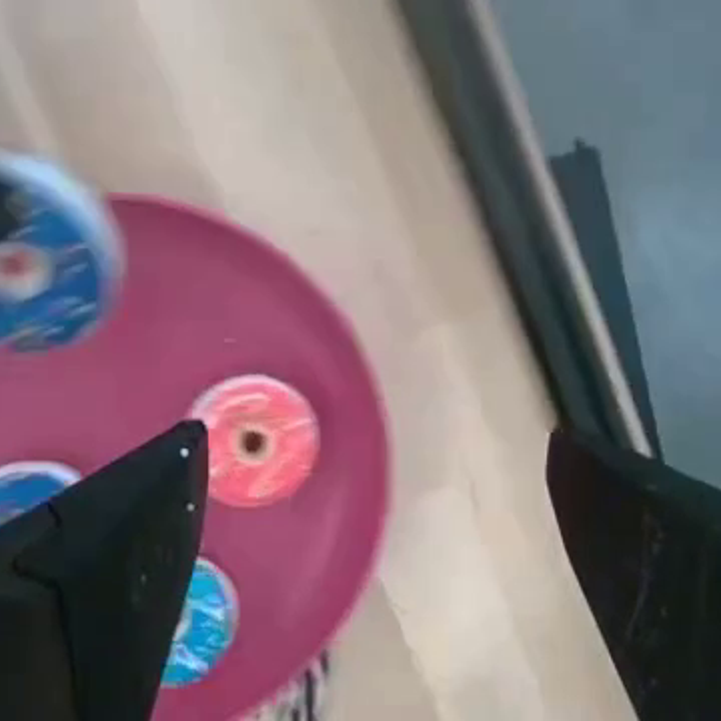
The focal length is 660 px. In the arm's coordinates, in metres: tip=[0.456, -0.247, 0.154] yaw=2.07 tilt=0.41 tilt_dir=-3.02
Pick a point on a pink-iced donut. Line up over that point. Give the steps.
Pink-iced donut: pixel (255, 413)
Where the gripper would land: (294, 417)
Offset right in the picture ≈ -0.015 m
Offset up in the picture ≈ 0.002 m
Picture right, in the arm's axes = (cos(yaw), sin(yaw)) = (cos(2.07), sin(2.07)) = (-0.479, 0.878)
Picture up, in the arm's axes = (-sin(yaw), cos(yaw)) = (-0.878, -0.479)
Move = offset right * picture right + offset up * picture up = -0.015 * (-0.479, 0.878) + 0.002 * (-0.878, -0.479) = (0.005, -0.014) m
Target = tip + move = (0.456, -0.247) + (0.005, -0.014) = (0.461, -0.261) m
Length of the move = sqrt(0.005^2 + (-0.014)^2) = 0.015 m
Already lined up (within 0.02 m)? 0.015 < 0.02, so yes
